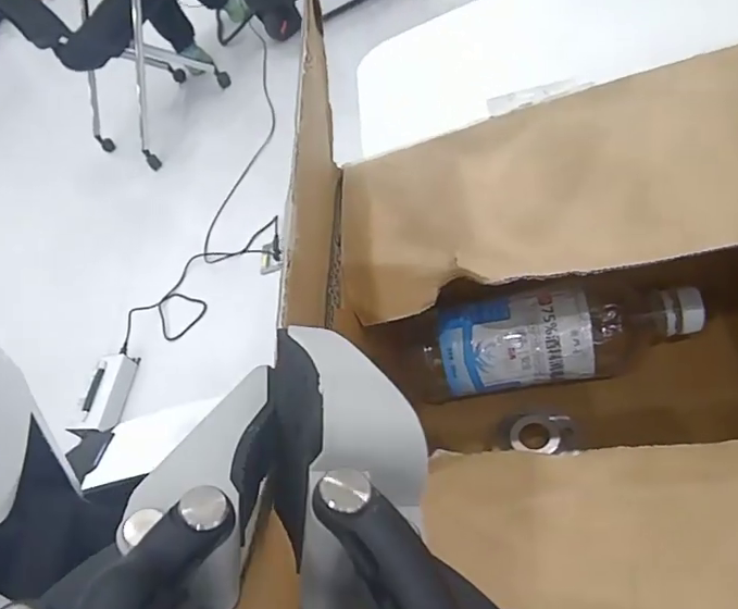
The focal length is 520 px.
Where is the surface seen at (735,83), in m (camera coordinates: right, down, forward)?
(0.174, -0.106, 0.282)

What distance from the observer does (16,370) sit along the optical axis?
40.3cm

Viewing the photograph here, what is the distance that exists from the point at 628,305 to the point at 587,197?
106 millimetres

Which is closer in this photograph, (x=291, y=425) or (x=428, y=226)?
(x=291, y=425)

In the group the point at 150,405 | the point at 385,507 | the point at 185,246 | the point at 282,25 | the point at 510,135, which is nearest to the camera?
the point at 385,507

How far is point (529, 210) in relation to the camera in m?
0.285

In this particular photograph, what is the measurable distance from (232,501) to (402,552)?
0.030 m

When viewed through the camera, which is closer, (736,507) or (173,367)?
(736,507)

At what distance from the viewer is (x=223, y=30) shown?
2.419 metres

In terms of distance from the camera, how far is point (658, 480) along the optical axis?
0.216 meters

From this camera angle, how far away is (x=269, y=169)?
6.065 feet

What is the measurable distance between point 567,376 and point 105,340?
1598 mm

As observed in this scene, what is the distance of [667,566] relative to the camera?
0.614 feet

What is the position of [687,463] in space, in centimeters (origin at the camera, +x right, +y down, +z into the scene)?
(12.7, 6.4, 22.0)

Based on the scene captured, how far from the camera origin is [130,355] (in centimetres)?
152.3

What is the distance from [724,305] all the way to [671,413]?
7.6 centimetres

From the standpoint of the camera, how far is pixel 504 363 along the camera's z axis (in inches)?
14.22
